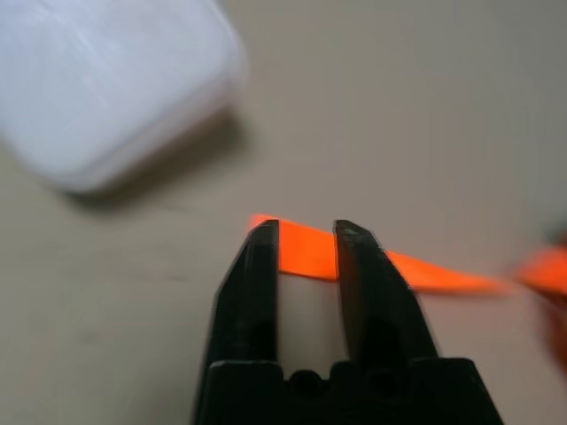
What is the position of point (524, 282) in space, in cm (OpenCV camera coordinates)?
(12.4, 3.5, 17.3)

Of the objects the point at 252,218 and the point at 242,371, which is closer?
the point at 242,371

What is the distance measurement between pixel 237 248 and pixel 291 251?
22mm

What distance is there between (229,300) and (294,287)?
53 millimetres

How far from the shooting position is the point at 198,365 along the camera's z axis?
0.365ft

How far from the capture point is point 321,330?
0.440 ft

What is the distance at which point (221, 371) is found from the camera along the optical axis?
60 mm

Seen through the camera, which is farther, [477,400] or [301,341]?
[301,341]

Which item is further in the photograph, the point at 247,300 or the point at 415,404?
the point at 247,300

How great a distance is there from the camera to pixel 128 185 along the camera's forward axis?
13.2 cm

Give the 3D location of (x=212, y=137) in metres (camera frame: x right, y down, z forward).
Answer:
(-0.029, -0.033, 0.154)

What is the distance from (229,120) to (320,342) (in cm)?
10.4

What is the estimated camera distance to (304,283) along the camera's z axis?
5.45 inches

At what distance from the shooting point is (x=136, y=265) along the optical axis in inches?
4.67

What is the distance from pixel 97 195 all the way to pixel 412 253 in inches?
5.25

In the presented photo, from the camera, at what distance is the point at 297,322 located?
0.133 metres

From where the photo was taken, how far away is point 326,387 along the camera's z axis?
60mm
